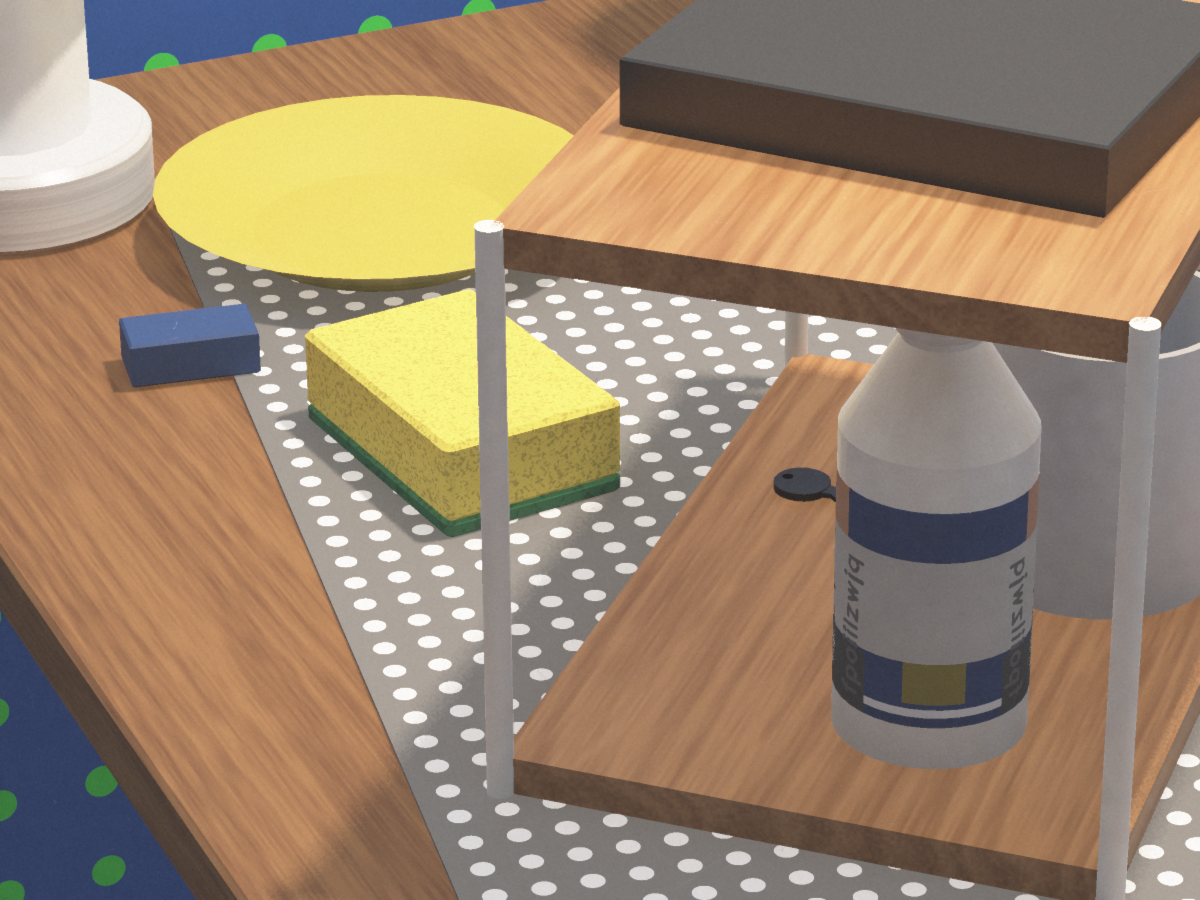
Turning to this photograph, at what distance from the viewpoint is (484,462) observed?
125.3cm

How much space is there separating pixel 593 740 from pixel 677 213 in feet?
0.608

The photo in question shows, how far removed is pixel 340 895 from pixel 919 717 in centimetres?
18.8

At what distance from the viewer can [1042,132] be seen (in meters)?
1.221

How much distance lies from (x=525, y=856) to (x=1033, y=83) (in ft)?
0.930

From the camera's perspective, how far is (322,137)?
1.740m

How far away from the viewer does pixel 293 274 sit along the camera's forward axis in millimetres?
1606

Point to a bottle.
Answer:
[934,555]

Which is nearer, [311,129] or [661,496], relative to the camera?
[661,496]

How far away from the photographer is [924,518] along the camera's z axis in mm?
1256

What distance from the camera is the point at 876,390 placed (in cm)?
126.0

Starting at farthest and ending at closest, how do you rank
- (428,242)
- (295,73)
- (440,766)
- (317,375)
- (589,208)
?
1. (295,73)
2. (428,242)
3. (317,375)
4. (440,766)
5. (589,208)

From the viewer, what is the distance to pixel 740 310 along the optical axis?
1.621 metres

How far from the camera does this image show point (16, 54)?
1.656 metres

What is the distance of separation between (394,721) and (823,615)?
149mm

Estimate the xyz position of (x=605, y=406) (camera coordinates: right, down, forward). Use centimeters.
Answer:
(0.2, -1.5, 147.1)

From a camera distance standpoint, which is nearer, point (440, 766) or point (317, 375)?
point (440, 766)

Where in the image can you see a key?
(803, 485)

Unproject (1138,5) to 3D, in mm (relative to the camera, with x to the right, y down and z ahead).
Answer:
(170, -141, 1310)
